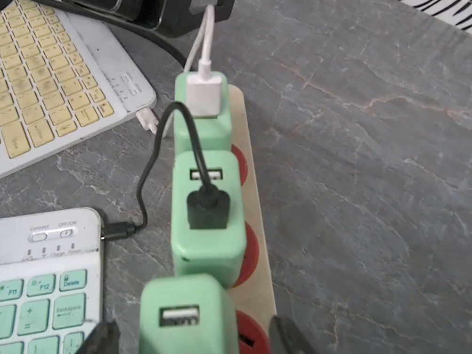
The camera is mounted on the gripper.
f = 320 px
Camera-to-green charger at 189,316 range in cm? Just the number.
Answer: 9.1
From the wrist cam's point of view, where is the green charger at 189,316 relative to the gripper's aim, horizontally and vertically in cm? Just the number. Count right and down as positive.
Answer: [-0.2, -0.8]
